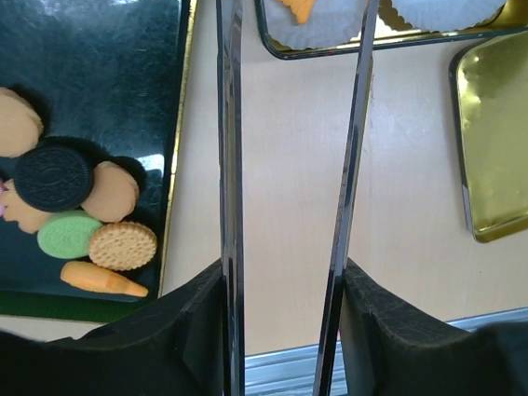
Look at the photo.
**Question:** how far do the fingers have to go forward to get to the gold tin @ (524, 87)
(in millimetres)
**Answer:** 177 mm in the pointing direction.

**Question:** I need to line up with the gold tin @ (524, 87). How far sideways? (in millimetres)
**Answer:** About 182 mm to the right.

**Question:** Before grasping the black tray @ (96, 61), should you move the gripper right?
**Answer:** no

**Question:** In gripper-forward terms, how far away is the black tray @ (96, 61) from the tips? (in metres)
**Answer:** The black tray @ (96, 61): 0.144 m.

